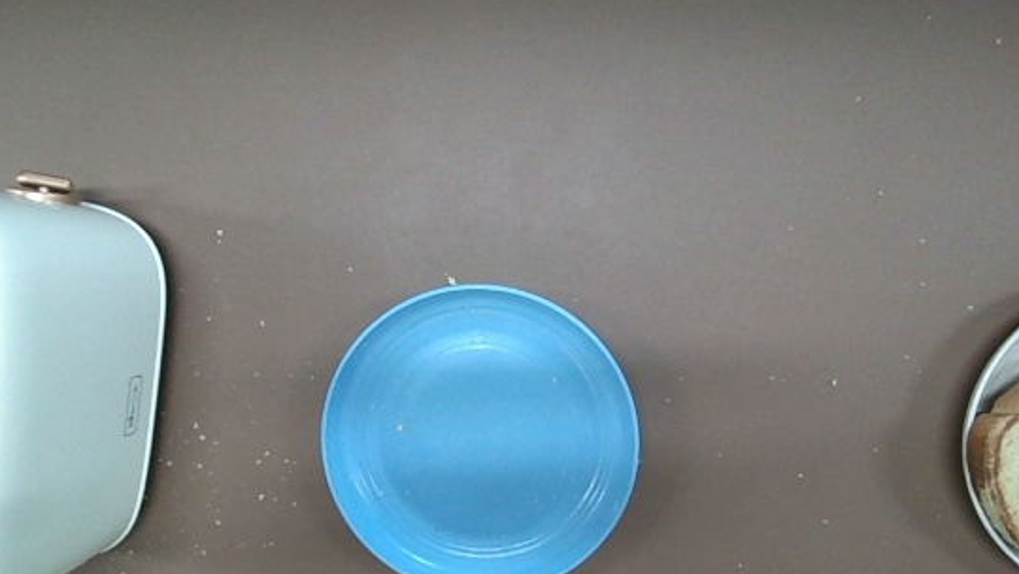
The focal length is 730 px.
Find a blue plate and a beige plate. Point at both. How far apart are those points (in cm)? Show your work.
Blue plate: at (482, 438), depth ≈ 47.2 cm
Beige plate: at (1012, 359), depth ≈ 44.6 cm
Gap in the image plane ≈ 33.0 cm
Depth gap = 47.2 - 44.6 = 2.6 cm
Total distance = √(gap in the image plane² + depth gap²) = √(33.0² + 2.6²) = 33.1 cm
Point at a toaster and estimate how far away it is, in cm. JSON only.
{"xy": [6, 410], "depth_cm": 33.7}
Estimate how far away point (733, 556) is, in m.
0.479
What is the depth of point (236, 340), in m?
0.482
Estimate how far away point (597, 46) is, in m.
0.450
